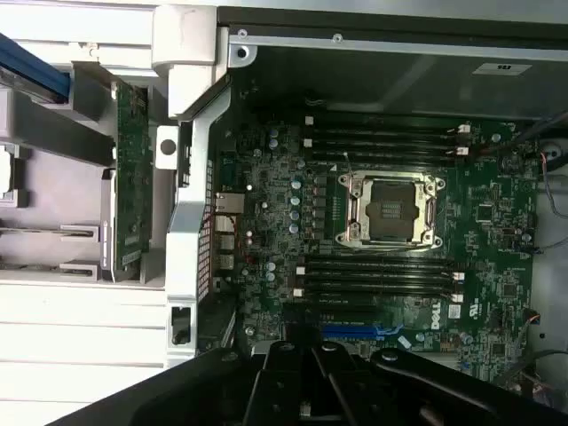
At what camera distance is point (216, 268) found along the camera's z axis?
313mm

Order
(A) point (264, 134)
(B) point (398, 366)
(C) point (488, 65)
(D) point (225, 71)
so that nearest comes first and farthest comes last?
(B) point (398, 366) → (D) point (225, 71) → (C) point (488, 65) → (A) point (264, 134)

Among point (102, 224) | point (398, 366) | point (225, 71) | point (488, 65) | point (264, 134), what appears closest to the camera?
point (398, 366)

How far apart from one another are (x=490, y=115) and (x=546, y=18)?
4.73 inches

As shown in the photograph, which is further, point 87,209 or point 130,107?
point 87,209

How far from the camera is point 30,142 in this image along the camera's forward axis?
22.7 cm

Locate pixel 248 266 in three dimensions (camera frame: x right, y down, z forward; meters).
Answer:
(-0.033, 0.047, 0.334)

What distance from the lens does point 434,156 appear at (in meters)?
0.332

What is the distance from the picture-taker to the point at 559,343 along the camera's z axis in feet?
1.135

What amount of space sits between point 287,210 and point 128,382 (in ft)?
0.781

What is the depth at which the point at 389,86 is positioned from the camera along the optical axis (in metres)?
0.259

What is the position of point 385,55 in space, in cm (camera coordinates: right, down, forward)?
(5.7, -8.9, 19.2)

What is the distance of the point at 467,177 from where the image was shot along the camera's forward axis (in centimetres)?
33.6

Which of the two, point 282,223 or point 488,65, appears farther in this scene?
point 282,223

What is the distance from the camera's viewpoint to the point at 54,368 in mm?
352

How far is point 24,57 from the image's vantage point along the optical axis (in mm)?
252

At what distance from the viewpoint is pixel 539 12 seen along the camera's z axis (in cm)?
34.5

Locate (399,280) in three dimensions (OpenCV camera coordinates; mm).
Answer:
(112, 61, 335)

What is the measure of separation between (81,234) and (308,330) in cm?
28.1

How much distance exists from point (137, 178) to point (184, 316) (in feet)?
0.521

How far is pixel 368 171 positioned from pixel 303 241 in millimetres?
91

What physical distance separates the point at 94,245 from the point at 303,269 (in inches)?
8.08

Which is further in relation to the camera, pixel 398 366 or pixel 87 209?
pixel 87 209
